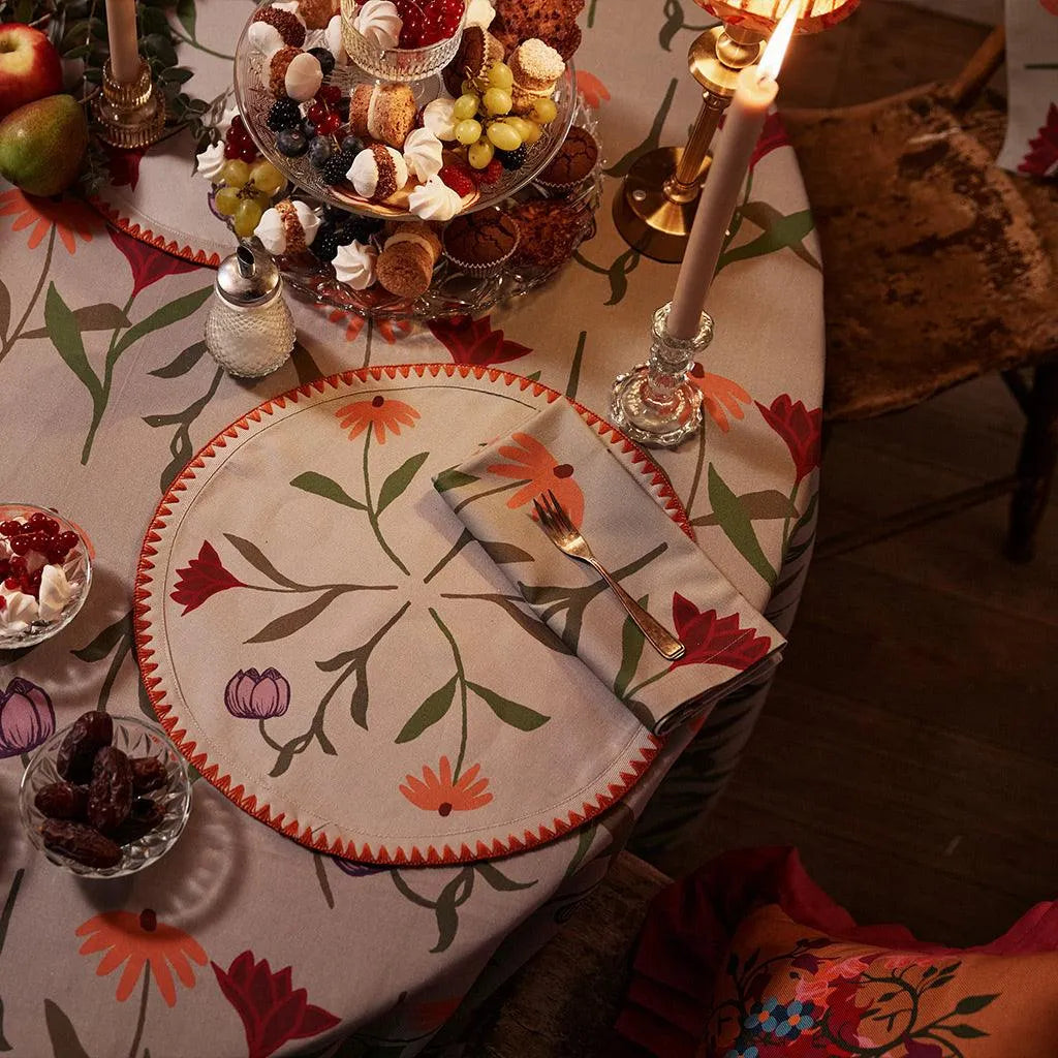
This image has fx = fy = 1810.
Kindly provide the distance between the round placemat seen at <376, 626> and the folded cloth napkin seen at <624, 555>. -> 0.6 feet
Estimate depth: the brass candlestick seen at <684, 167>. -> 4.4 feet
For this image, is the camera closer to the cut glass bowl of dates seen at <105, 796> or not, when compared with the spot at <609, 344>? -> yes
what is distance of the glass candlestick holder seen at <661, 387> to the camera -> 4.2 feet
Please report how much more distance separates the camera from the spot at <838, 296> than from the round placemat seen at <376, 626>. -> 1.4 feet
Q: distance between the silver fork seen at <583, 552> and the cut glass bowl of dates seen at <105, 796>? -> 1.1 feet
